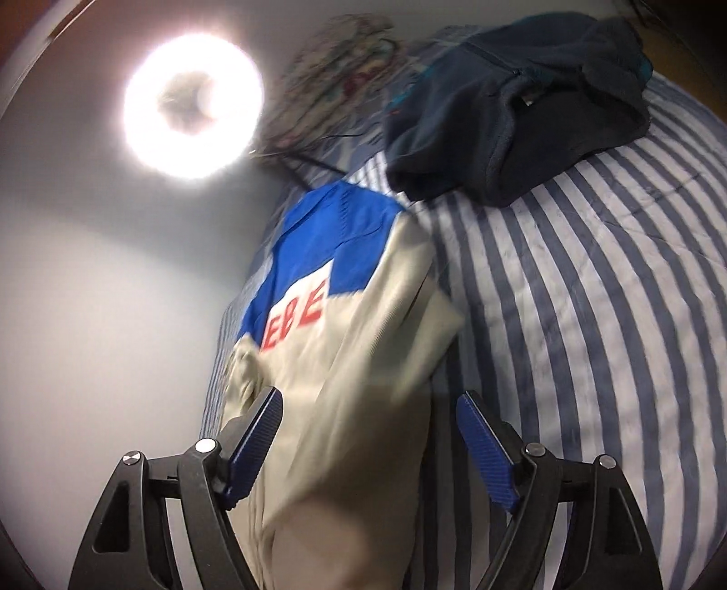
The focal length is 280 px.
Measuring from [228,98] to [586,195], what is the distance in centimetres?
51.0

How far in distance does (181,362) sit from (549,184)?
798 mm

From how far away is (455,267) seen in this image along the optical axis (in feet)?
0.649

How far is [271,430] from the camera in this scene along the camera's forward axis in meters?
0.095

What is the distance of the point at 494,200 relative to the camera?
19.3cm

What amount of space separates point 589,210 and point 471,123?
114 millimetres

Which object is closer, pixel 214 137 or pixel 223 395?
pixel 214 137

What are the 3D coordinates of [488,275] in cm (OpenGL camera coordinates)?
(8.3, 2.6, -17.3)

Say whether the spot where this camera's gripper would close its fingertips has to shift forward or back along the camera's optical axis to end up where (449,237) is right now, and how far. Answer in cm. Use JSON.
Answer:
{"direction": "forward", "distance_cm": 8.6}

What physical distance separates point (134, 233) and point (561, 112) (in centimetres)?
95.3

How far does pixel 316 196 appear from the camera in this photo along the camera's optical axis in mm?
460

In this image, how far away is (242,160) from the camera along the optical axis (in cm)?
99.7

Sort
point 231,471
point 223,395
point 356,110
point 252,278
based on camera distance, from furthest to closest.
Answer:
point 356,110, point 252,278, point 223,395, point 231,471

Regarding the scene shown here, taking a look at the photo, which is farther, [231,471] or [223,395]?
[223,395]

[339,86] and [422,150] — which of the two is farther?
[339,86]

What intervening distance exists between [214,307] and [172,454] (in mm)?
434

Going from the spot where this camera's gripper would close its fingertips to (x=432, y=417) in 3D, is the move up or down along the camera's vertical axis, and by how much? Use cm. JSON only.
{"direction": "down", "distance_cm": 2.8}

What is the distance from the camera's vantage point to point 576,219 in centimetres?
13.2

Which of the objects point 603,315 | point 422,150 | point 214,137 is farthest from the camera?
point 214,137

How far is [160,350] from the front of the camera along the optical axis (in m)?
0.581

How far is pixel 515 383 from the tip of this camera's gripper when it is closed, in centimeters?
8.0

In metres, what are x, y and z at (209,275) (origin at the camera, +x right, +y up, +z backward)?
(-0.474, 0.120, -0.759)

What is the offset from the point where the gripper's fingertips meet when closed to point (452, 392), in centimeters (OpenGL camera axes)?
(5.2, -1.1, -3.1)

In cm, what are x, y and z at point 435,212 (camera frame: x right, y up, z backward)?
(6.6, 9.5, -24.1)

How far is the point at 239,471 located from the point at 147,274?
80.2 cm

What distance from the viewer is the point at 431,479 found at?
14.4cm

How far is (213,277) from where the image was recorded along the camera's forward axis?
30.14 inches
